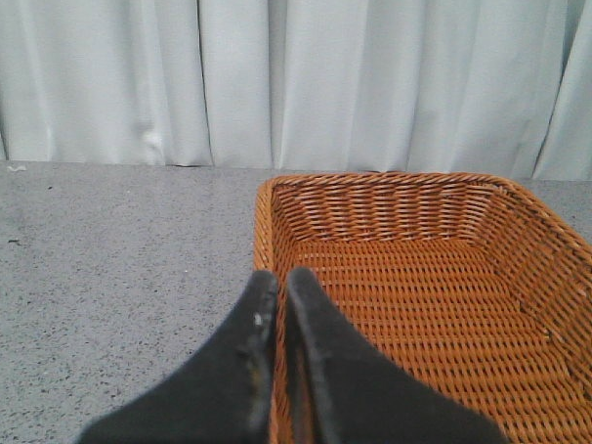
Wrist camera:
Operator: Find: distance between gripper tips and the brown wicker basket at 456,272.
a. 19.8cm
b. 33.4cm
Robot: b.
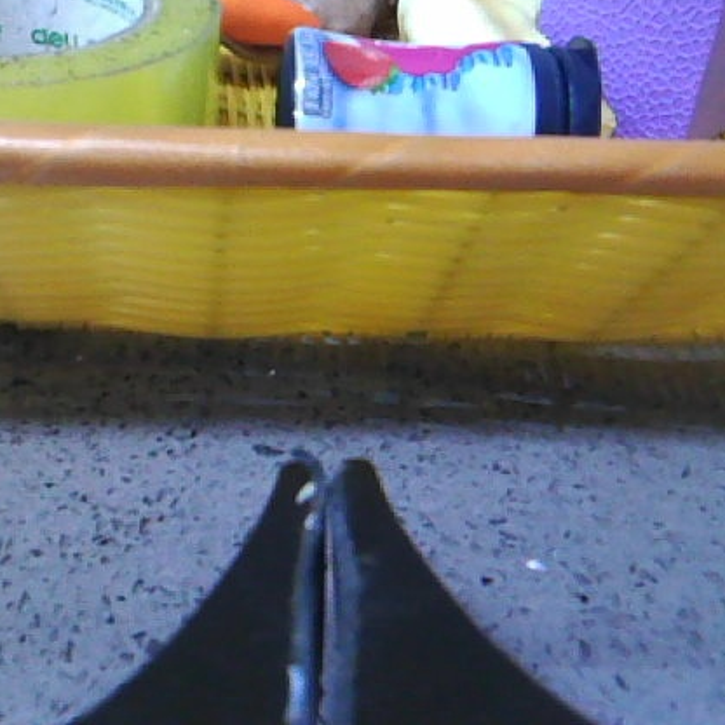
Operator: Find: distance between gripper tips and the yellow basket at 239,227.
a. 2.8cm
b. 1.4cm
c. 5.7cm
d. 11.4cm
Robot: c.
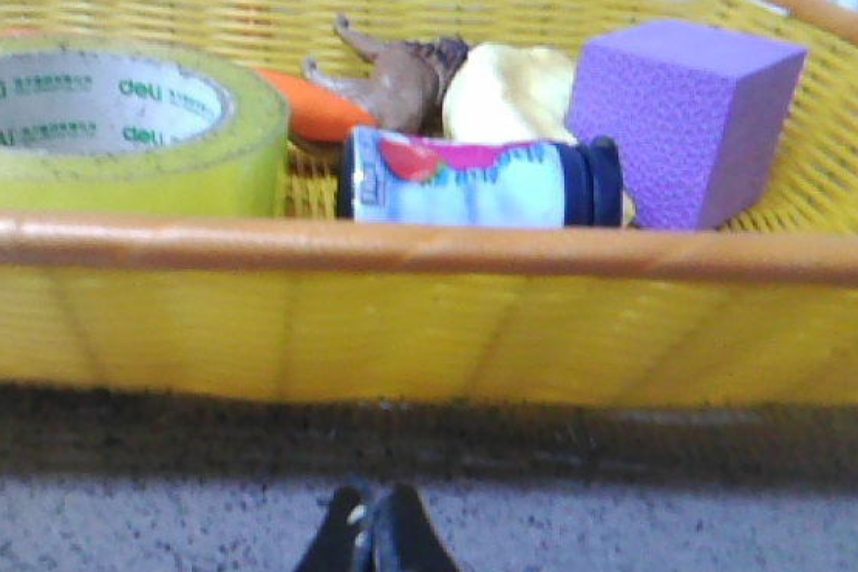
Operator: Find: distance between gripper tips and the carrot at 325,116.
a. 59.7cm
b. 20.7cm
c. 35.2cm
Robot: b.
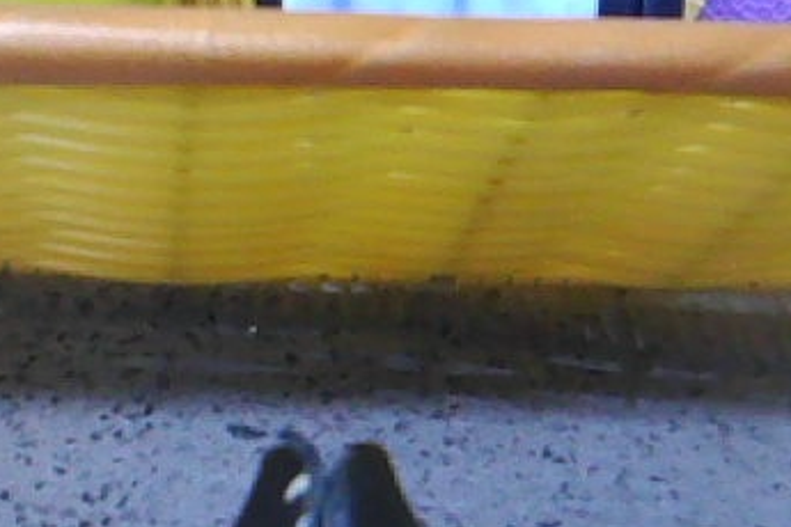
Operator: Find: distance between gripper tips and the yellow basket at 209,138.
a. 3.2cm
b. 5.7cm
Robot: b.
